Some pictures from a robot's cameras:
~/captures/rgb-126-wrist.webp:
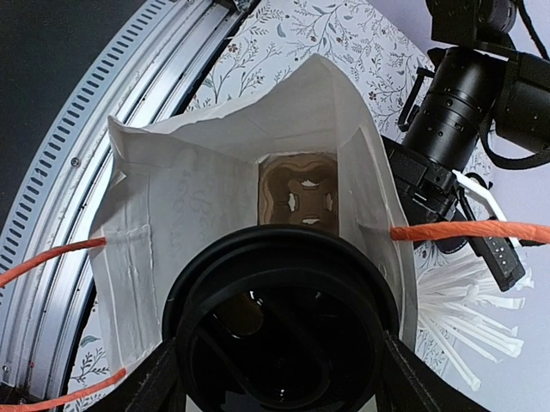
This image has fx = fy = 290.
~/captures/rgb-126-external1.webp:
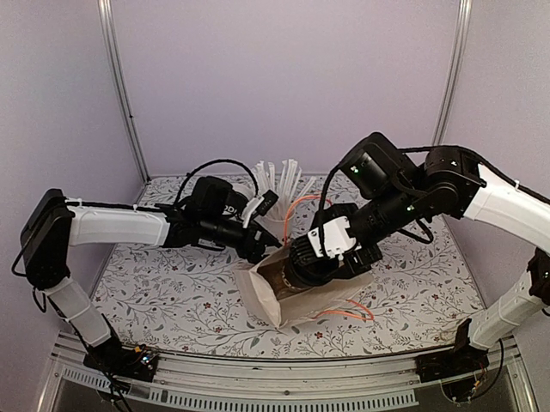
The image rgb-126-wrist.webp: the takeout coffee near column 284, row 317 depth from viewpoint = 8.4 centimeters
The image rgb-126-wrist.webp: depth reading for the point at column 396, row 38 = 52.2 centimeters
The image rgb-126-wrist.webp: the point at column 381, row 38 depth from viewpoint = 50.1 centimeters
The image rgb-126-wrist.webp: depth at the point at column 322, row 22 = 44.0 centimeters
